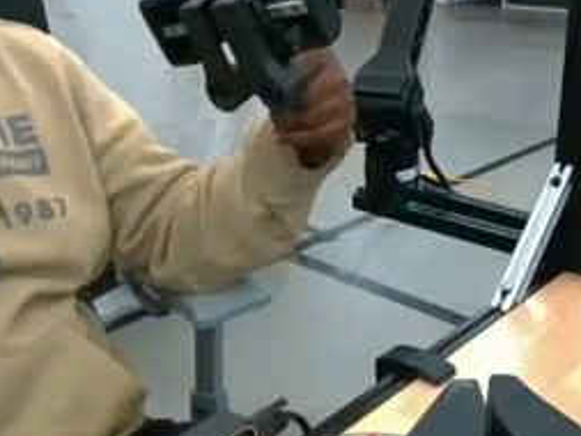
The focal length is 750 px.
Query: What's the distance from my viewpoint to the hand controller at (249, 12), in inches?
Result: 21.7 inches
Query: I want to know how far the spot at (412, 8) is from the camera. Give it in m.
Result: 0.861 metres
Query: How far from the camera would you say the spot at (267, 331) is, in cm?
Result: 270.3 centimetres
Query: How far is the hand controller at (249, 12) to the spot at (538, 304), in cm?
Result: 37.9 centimetres
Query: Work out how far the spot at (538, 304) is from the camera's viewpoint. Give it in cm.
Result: 68.8 centimetres
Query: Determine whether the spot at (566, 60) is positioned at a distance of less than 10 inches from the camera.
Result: no
